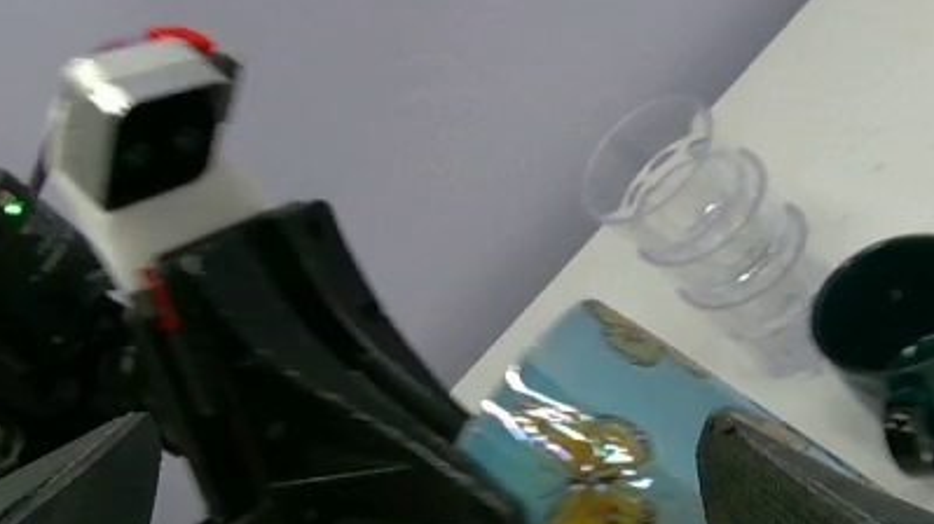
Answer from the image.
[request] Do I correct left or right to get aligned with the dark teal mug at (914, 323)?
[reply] Going by the photo, right.
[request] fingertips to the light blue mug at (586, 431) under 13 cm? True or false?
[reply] true
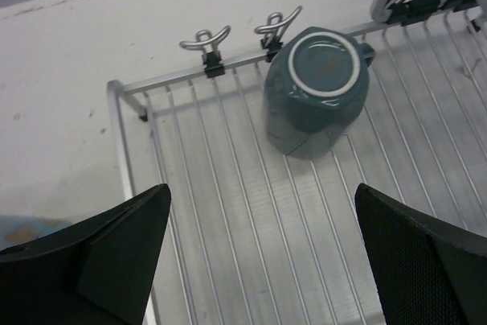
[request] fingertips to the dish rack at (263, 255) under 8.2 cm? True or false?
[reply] false
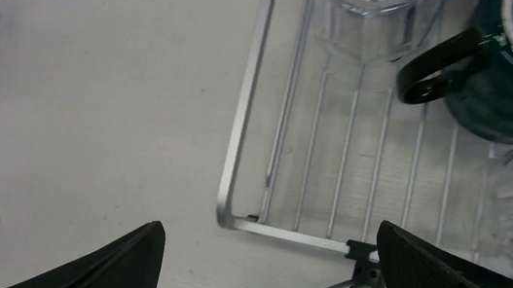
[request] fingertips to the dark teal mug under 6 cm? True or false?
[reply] false
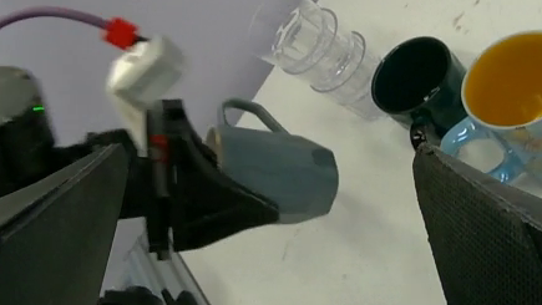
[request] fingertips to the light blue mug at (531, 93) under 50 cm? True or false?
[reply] true
